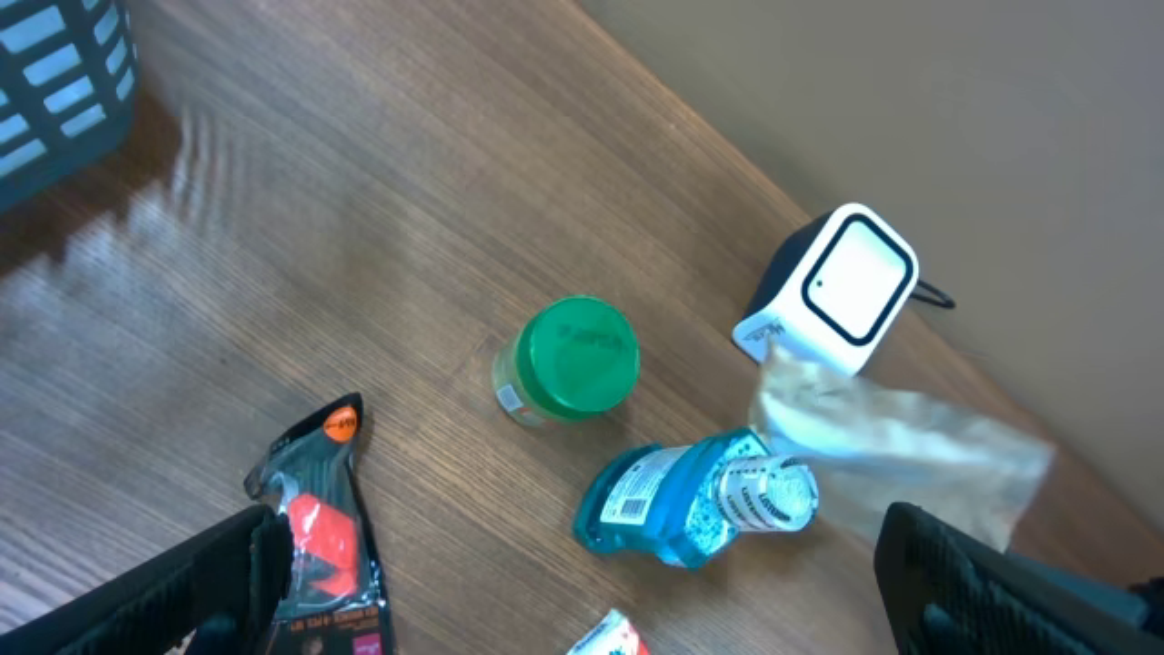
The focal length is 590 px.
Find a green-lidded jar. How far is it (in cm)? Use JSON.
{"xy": [568, 362], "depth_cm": 31.8}
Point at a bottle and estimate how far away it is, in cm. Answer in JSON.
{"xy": [673, 501], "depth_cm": 27.9}
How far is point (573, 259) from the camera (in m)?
0.436
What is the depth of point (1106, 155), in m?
0.406
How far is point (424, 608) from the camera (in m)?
0.336
